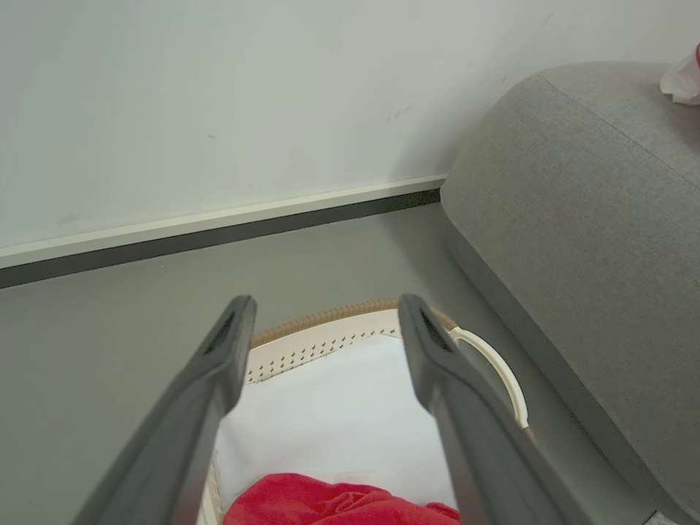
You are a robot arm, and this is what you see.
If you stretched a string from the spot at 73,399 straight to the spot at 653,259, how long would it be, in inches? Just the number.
26.0

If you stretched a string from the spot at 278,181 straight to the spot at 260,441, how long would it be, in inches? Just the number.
15.2

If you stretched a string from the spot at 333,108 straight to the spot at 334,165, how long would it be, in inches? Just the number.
4.0

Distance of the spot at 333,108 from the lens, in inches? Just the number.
20.6

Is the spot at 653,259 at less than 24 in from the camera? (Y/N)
Y.

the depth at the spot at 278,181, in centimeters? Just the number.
57.5

